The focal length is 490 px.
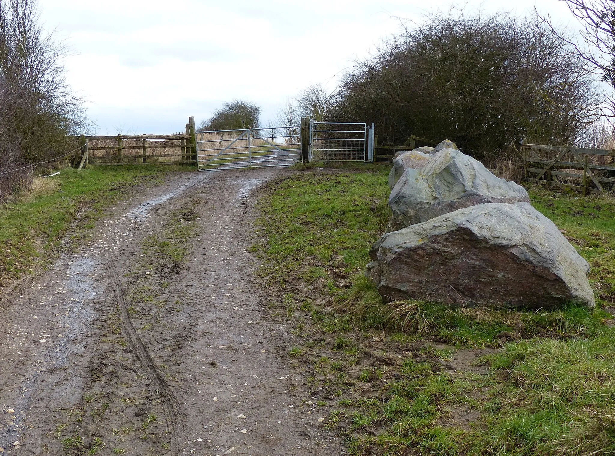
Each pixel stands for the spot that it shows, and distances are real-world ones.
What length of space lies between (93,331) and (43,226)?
5.25m

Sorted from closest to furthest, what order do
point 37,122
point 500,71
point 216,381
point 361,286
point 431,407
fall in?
point 431,407
point 216,381
point 361,286
point 37,122
point 500,71

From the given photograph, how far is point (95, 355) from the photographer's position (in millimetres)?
4988

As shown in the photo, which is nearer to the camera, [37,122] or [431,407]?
[431,407]

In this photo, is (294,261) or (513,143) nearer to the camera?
(294,261)

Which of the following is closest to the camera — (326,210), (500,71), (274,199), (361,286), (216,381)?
(216,381)

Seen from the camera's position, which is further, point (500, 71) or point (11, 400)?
point (500, 71)

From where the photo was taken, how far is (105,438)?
371 cm

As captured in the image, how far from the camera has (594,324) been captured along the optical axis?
16.0ft

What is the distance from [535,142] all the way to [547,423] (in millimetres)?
15053

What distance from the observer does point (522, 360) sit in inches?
166

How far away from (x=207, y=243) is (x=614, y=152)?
10291 millimetres

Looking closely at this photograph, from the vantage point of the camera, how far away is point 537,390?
3.65 metres

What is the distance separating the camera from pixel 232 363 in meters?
4.90

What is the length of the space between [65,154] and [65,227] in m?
8.90

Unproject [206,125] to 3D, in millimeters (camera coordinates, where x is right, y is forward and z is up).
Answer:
(-8027, 39094, 8146)

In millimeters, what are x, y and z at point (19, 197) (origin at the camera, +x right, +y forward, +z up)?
(-6957, 11883, 743)

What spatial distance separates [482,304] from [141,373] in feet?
11.7

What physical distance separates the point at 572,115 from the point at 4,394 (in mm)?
16282

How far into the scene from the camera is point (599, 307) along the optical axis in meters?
5.38

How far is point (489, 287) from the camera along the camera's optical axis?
5285 millimetres

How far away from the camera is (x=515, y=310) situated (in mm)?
5215

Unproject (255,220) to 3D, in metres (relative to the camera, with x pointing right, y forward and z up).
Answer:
(-1.16, 10.96, 0.18)
